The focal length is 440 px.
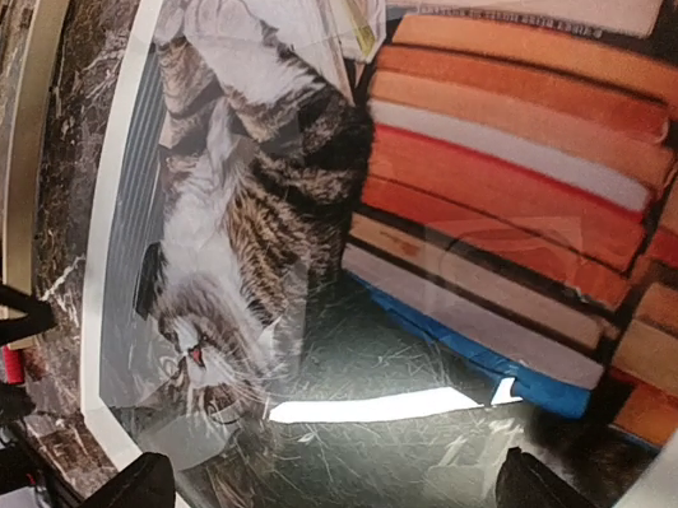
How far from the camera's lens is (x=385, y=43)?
0.120 metres

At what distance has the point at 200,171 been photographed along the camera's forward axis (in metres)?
0.169

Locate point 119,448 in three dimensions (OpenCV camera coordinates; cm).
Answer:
(-15.2, 13.4, 25.5)

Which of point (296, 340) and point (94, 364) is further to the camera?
point (94, 364)

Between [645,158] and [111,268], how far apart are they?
246 mm

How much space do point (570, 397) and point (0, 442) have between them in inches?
29.70

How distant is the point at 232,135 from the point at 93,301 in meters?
0.162

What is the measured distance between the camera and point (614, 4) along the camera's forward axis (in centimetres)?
8.3

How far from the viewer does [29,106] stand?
0.268m

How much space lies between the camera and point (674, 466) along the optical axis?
8.3 cm

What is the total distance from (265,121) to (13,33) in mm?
469

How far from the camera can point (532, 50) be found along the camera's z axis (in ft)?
0.317

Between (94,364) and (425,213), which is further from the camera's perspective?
(94,364)

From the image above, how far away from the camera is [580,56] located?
0.090m

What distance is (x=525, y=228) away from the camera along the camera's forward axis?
0.339 ft

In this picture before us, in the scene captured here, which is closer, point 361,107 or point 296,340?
point 361,107

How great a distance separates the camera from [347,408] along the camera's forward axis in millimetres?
139

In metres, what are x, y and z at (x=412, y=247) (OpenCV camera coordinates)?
(0.021, -0.002, 0.122)

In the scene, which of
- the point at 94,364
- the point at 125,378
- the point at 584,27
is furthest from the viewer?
the point at 94,364

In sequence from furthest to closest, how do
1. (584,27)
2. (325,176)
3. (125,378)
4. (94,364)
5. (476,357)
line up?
(94,364), (125,378), (325,176), (476,357), (584,27)

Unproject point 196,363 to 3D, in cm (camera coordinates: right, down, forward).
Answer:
(-6.3, 4.9, 18.3)

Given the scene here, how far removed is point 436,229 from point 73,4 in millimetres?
329

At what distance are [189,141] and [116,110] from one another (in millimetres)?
78
